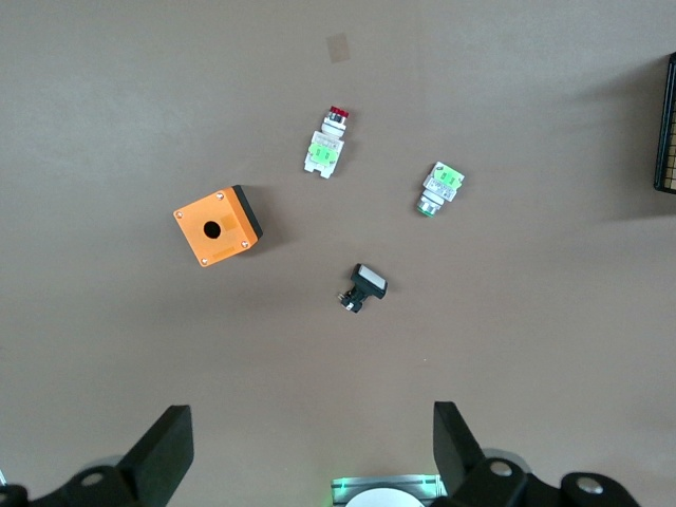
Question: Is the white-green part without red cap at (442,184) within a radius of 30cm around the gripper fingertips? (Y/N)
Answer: N

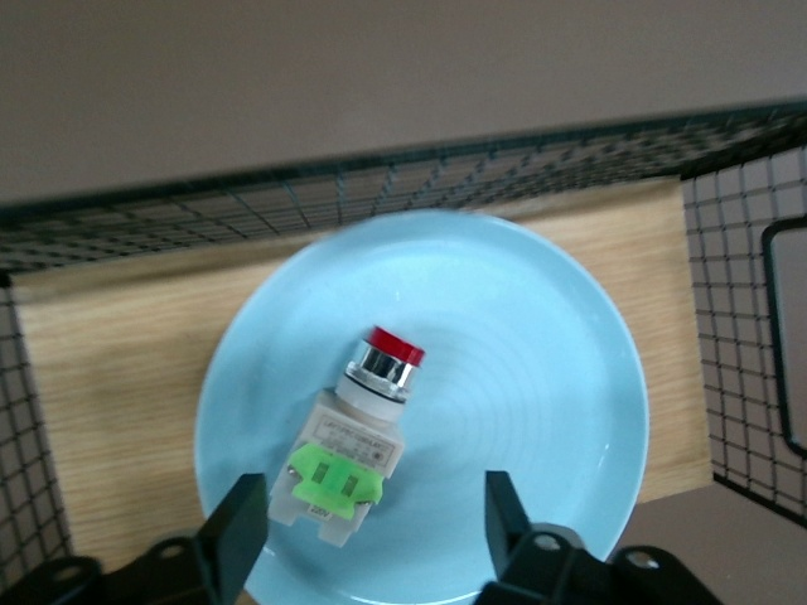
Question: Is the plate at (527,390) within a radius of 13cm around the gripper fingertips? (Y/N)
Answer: Y

